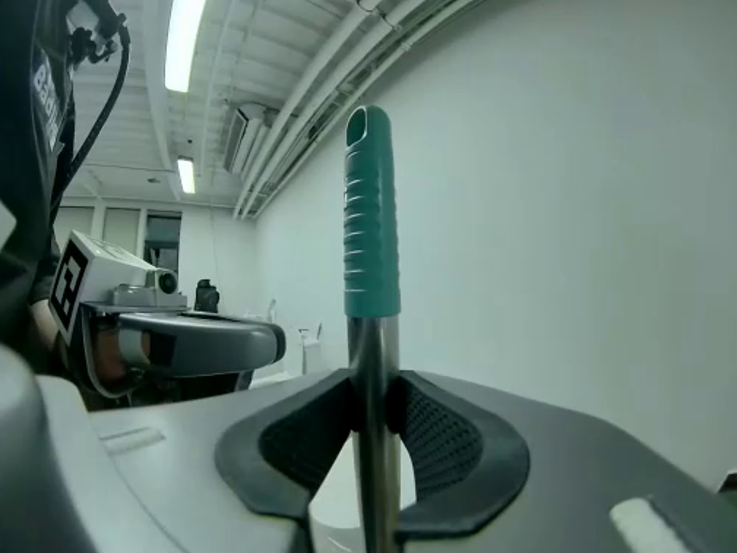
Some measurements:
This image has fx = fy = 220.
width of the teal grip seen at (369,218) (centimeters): 2.3
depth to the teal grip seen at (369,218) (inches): 3.8
